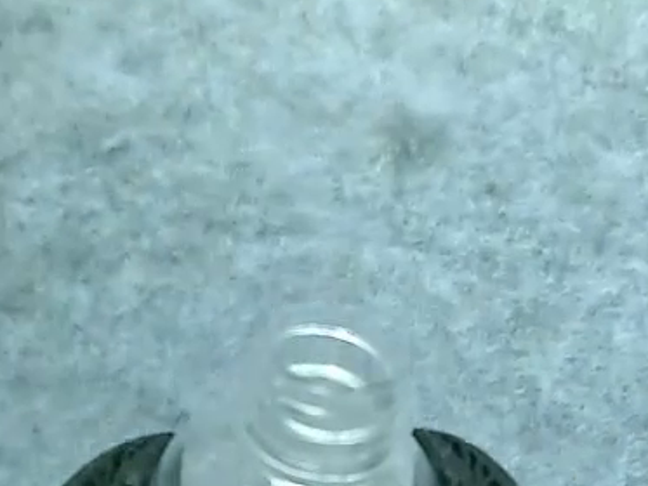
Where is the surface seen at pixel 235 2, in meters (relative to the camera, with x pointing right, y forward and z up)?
(-0.017, 0.157, 0.047)

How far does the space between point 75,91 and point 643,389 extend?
0.438ft

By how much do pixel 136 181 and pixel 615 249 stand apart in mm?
101

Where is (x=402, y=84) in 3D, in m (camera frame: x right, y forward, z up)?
(0.016, 0.161, 0.032)

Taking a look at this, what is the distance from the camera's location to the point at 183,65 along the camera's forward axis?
156mm

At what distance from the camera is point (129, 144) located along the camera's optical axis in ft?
0.51

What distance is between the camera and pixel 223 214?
6.20 inches

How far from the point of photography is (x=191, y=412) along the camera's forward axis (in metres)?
0.16

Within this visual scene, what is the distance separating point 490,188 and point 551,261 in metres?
0.02

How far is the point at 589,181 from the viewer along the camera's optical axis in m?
0.17

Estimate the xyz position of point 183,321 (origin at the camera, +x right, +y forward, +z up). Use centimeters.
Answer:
(-2.8, 15.7, -1.6)

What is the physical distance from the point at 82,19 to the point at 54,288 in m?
0.05

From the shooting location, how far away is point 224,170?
0.516ft

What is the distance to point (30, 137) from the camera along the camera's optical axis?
0.15 m

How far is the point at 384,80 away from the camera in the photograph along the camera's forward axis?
16.0cm

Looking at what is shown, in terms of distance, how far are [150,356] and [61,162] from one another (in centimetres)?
4.2

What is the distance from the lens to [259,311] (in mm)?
159
